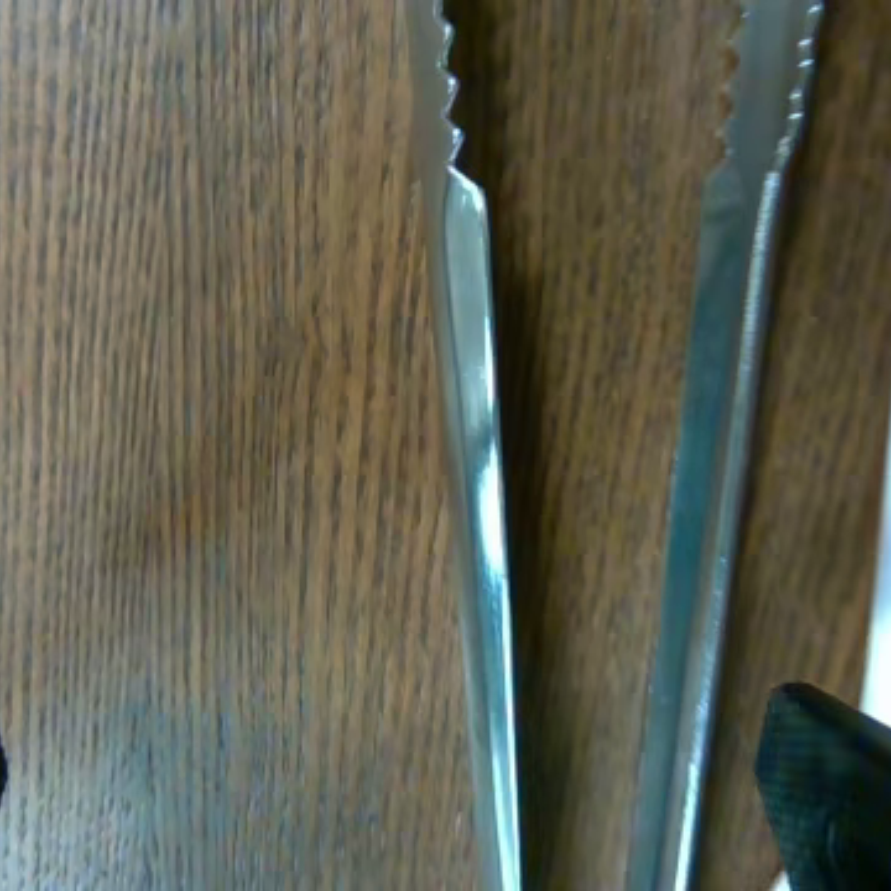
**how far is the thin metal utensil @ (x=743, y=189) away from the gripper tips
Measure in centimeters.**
8.0

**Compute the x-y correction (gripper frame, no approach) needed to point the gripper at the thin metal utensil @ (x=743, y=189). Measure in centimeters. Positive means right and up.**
4.5, 5.7

